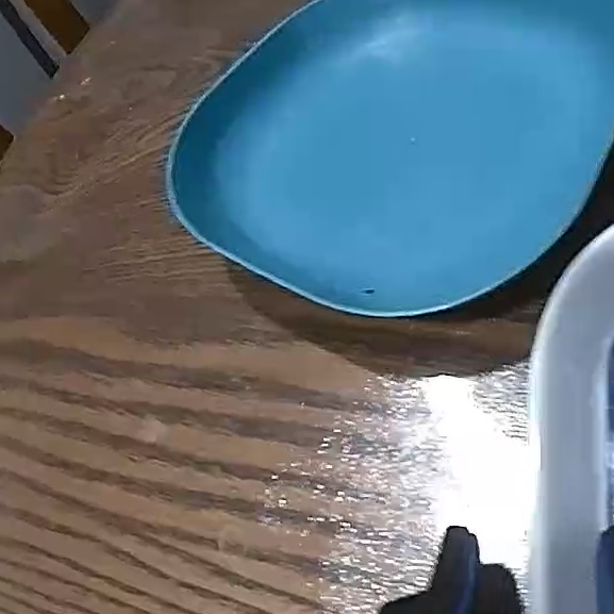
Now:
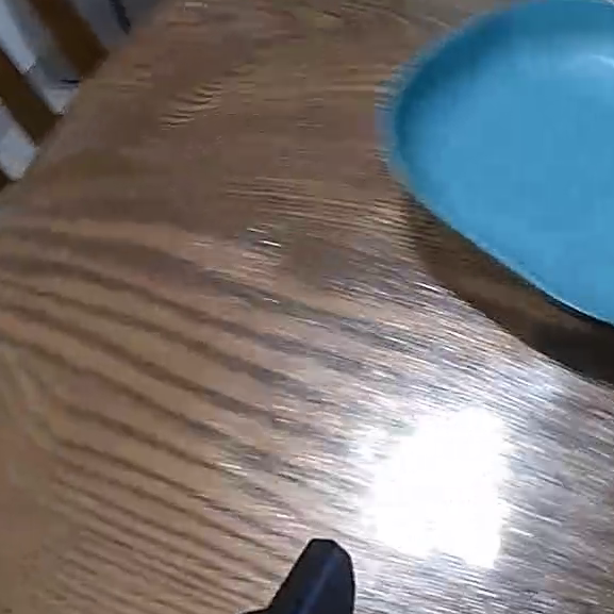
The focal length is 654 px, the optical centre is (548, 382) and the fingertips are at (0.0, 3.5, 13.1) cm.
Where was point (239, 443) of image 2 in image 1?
[120, 514]
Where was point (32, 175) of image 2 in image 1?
out of view
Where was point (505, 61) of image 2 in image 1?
[292, 71]
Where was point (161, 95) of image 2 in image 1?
[36, 192]
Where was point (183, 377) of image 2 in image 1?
[73, 460]
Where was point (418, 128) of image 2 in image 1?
[217, 169]
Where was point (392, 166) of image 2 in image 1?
[179, 215]
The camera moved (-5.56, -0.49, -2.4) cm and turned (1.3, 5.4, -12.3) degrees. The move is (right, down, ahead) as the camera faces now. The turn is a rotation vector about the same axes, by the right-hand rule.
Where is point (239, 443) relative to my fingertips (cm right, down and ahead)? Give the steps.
In image 1: (120, 514)
Lens distortion: too large to triangulate
Estimated depth: about 15.9 cm
Right of the camera: about -8.2 cm
Down from the camera: about 1.6 cm
From the fingertips = (right, down, depth) - fingertips = (-8.2, 1.6, 15.9) - (0.0, 3.5, 13.1) = (-8.2, -1.9, 2.8) cm
Between the fingers? no
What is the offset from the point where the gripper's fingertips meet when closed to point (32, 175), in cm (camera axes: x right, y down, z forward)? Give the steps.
In image 1: out of view, so can't triangulate
Estimated depth: about 19.2 cm
Right of the camera: about -20.8 cm
Down from the camera: about -8.3 cm
From the fingertips = (right, down, depth) - fingertips = (-20.8, -8.3, 19.2) - (0.0, 3.5, 13.1) = (-20.8, -11.8, 6.1) cm
Between the fingers? no
